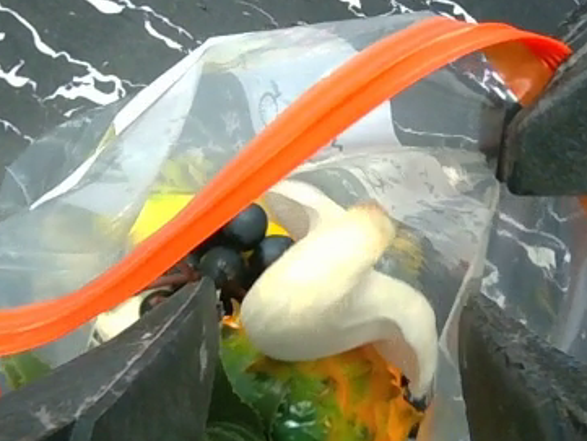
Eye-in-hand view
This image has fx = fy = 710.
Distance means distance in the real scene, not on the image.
Q1. What distance separates the point at 148,345 from the point at 56,21?
A1. Taking depth into account, the point at 148,345 and the point at 56,21 are 36.0 cm apart.

Q2. Farther one, the point at 482,362 or the point at 373,5?
A2. In terms of distance to the camera, between the point at 482,362 and the point at 373,5 the larger belongs to the point at 373,5.

Q3. Distance of the point at 148,345 from the lens?
A3. The point at 148,345 lies at roughly 11.0 cm from the camera.

Q4. Camera-to-point at 165,8 range?
A4. Seen from the camera, the point at 165,8 lies at a depth of 43.7 cm.

